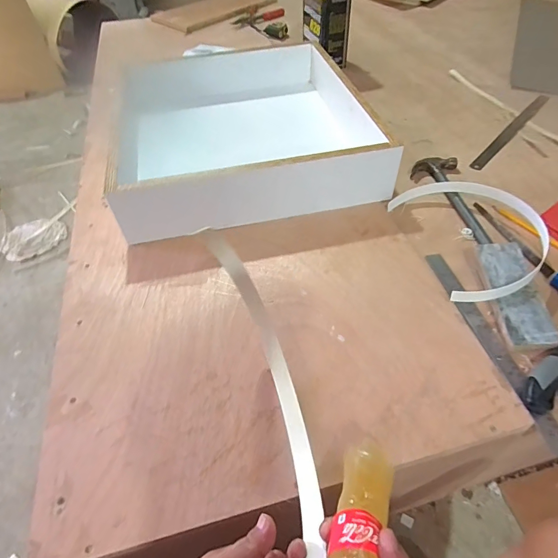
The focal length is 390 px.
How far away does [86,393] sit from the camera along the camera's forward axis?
0.515m

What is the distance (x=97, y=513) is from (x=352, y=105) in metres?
0.813

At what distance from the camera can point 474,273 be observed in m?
0.612

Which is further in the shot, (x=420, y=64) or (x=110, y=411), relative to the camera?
(x=420, y=64)

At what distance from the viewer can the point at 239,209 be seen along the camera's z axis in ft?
2.263

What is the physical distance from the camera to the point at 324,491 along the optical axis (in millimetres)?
418

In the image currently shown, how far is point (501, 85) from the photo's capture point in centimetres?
101.8

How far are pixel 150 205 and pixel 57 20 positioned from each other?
190.6 centimetres

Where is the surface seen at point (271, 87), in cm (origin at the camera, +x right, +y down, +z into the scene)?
(-1.9, -49.9, 100.6)

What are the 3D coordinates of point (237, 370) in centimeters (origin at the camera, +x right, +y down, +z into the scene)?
(-5.6, 12.5, 53.2)

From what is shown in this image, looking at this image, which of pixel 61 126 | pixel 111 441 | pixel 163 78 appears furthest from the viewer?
pixel 61 126

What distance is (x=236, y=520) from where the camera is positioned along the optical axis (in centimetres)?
42.0

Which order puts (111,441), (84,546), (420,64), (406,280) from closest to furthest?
(84,546) → (111,441) → (406,280) → (420,64)

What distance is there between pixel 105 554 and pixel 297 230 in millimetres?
547

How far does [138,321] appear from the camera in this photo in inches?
23.15

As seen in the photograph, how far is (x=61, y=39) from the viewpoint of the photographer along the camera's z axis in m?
1.999

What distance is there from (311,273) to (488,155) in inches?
19.83

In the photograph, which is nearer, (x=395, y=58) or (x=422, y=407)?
(x=422, y=407)

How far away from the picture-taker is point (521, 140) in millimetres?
848

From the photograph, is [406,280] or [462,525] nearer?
[406,280]

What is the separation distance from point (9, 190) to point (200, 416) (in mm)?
1346

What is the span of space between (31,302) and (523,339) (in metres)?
1.177

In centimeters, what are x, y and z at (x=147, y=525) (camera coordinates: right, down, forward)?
(-14.1, 26.5, 41.8)
